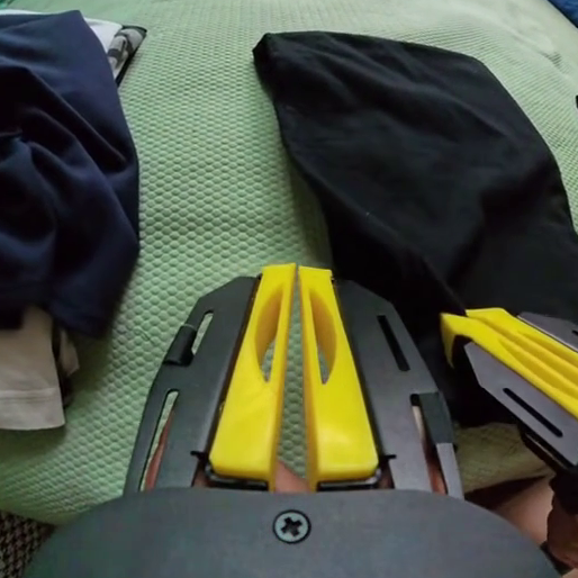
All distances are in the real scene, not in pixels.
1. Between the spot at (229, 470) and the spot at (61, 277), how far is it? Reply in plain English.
The distance from the spot at (61, 277) to the spot at (229, 470) is 170 mm.
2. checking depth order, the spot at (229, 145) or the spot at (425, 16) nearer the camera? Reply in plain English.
Of the spot at (229, 145) and the spot at (425, 16), the shallower in depth is the spot at (229, 145).
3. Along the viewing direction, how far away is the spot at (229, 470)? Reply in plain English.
The camera is separated from the spot at (229, 470) by 63 mm.
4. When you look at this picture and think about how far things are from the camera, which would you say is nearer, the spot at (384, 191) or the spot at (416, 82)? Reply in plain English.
Of the spot at (384, 191) and the spot at (416, 82), nearest the camera position is the spot at (384, 191).
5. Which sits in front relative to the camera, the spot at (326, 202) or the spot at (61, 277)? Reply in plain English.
Between the spot at (326, 202) and the spot at (61, 277), the one that comes first in depth is the spot at (61, 277).
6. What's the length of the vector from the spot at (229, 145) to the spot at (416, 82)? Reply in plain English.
The distance from the spot at (229, 145) to the spot at (416, 82) is 200 mm.
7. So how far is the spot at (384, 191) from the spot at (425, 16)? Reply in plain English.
The 3D distance between the spot at (384, 191) and the spot at (425, 16) comes to 382 mm.
